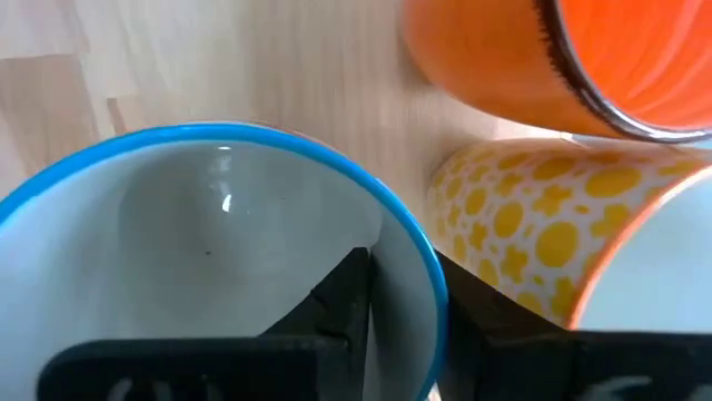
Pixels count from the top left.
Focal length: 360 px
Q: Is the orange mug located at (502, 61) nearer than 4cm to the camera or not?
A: Nope.
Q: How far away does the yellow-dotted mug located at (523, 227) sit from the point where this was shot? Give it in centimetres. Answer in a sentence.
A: The camera is separated from the yellow-dotted mug located at (523, 227) by 10.2cm.
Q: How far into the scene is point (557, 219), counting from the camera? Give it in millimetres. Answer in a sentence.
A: From where the picture was taken, point (557, 219) is about 93mm away.
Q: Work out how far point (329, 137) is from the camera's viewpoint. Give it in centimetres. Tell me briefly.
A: The depth of point (329, 137) is 16.3cm.
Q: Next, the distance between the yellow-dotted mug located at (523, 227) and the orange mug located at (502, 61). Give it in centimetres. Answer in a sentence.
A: The distance separating the yellow-dotted mug located at (523, 227) and the orange mug located at (502, 61) is roughly 4.6cm.
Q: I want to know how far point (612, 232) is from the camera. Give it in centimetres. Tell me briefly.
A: Point (612, 232) sits 8.0cm from the camera.
